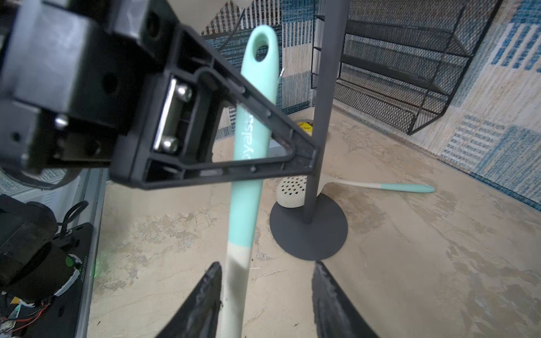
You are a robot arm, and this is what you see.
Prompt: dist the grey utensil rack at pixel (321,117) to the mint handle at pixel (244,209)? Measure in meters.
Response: 0.158

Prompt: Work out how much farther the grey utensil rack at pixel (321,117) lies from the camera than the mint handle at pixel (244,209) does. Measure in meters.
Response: 0.117

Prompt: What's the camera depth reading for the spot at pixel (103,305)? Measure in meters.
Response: 0.275

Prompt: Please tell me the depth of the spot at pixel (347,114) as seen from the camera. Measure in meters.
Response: 0.650

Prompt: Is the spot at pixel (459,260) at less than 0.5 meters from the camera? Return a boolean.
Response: True

